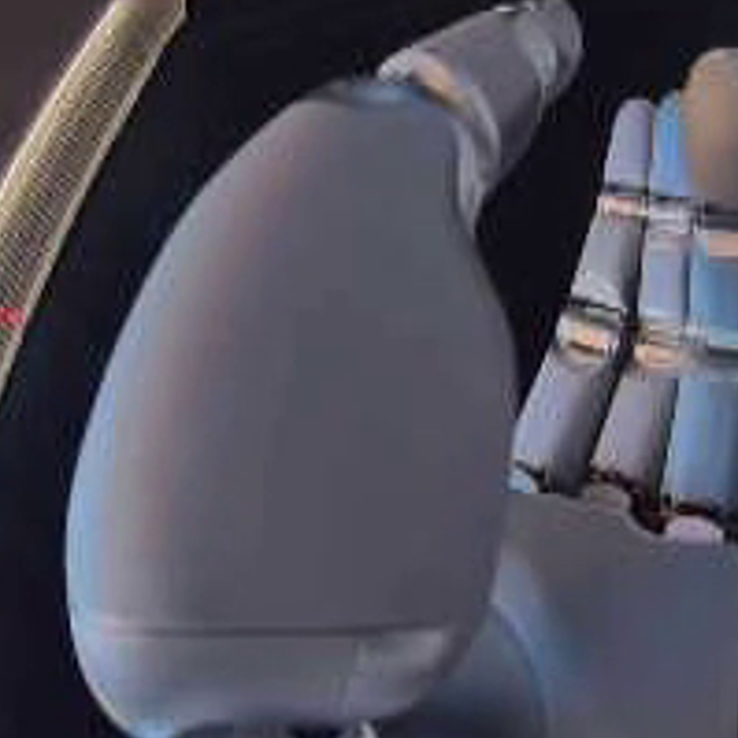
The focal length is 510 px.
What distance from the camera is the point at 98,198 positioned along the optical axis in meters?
1.218

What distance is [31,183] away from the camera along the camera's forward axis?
1.099 metres

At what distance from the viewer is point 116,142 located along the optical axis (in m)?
1.272

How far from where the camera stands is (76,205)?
1.200m
